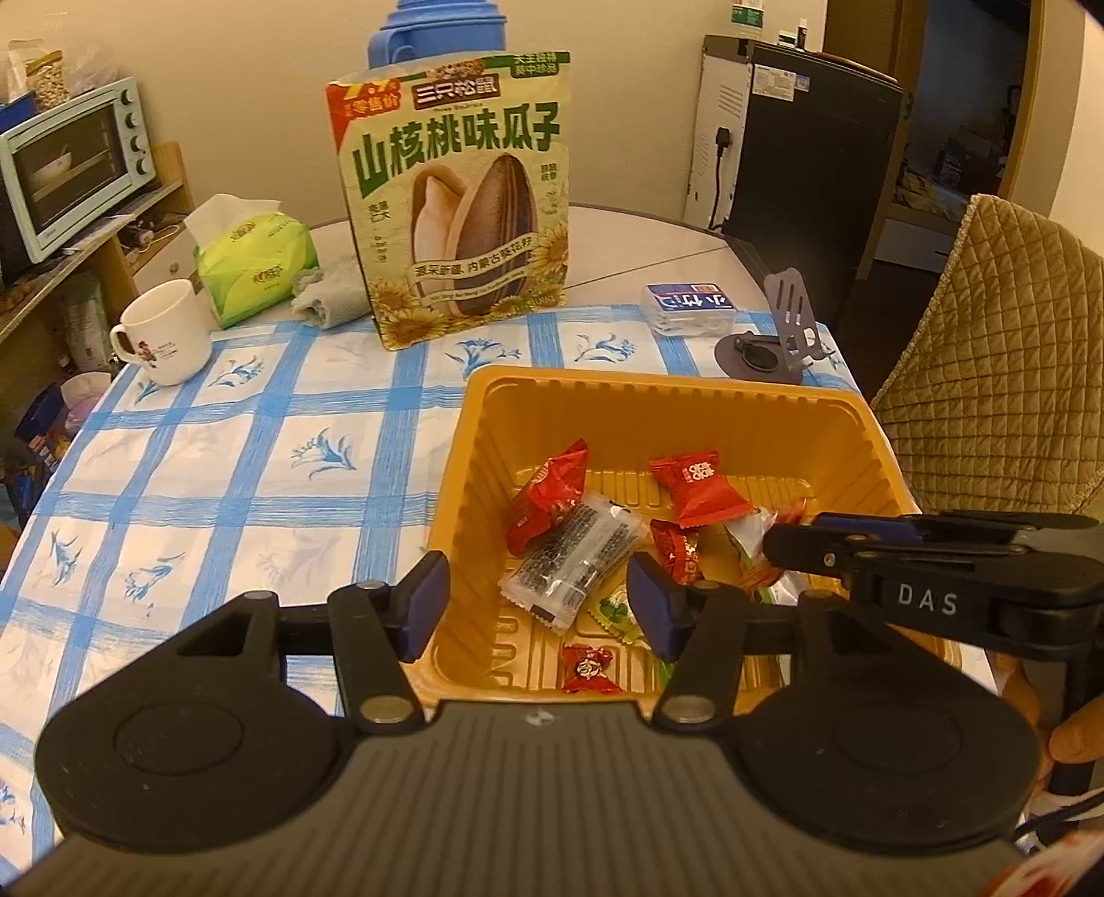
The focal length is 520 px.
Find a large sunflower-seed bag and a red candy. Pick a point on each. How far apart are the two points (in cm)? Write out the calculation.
Large sunflower-seed bag: pixel (450, 148), depth ≈ 34.9 cm
Red candy: pixel (546, 499), depth ≈ 29.1 cm
Difference in the image plane ≈ 26.8 cm
Depth difference = 34.9 − 29.1 = 5.8 cm
Distance = √(difference in the image plane² + depth difference²) = √(26.8² + 5.8²) = 27.4 cm
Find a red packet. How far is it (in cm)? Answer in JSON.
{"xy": [676, 546], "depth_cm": 28.5}
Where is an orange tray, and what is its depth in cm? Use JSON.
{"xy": [787, 444], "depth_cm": 33.1}
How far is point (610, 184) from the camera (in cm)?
103.3
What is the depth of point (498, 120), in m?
0.345
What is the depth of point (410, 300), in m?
0.426
